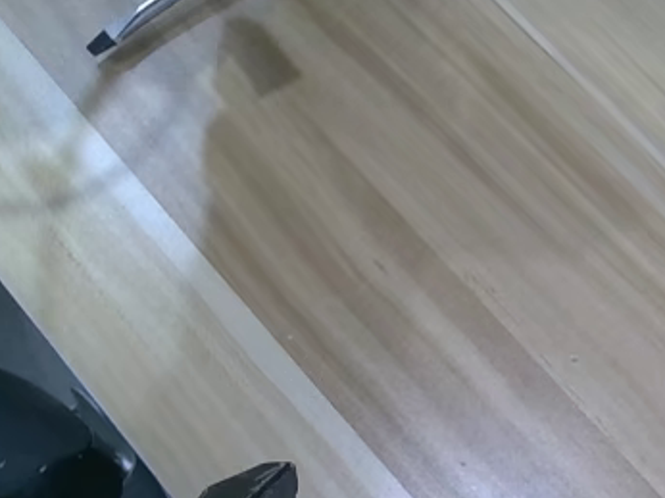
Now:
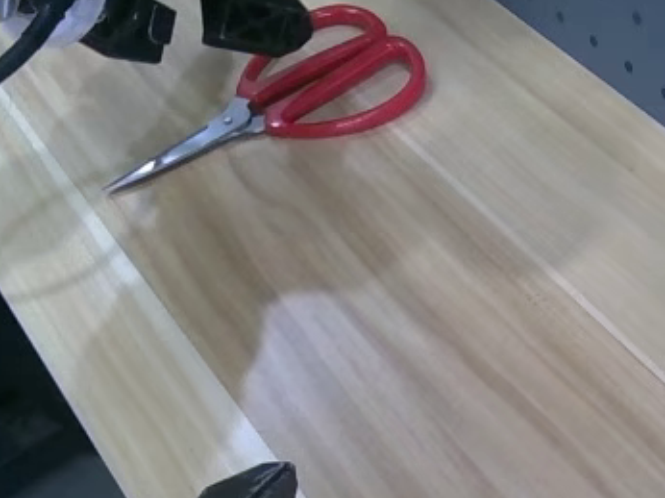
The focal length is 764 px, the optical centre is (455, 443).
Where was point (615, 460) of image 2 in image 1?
[483, 130]
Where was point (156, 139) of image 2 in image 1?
out of view
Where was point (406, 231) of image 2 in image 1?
out of view
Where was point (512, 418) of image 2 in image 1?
[369, 86]
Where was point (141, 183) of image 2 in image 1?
out of view
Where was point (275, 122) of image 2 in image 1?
out of view
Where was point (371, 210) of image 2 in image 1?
out of view
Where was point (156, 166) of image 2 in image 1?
out of view
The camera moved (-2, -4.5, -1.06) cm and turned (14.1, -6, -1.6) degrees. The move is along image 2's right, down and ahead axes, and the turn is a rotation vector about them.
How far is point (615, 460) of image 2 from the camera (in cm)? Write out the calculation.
Match in image 1: (483, 130)
Lens distortion: small
Corrected for the turn = (483, 130) rotated by (-14.1, 6, 1.6) degrees = (565, 333)
Shift in y = 333 - 460 = -127 px
Pixels from centre = 333 - 443 = -110 px
Depth = (focal length * move down - pixels from centre * move ahead) / shift = (764 * (-4.5) - (-110) * (-1.06)) / (-127) = (-3438 - 116.6) / (-127) = -3554.6 / (-127) = 28.0 cm
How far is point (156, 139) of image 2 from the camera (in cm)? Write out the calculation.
Match in image 1: out of view, so can't triangulate
Estimated depth: about 37.0 cm
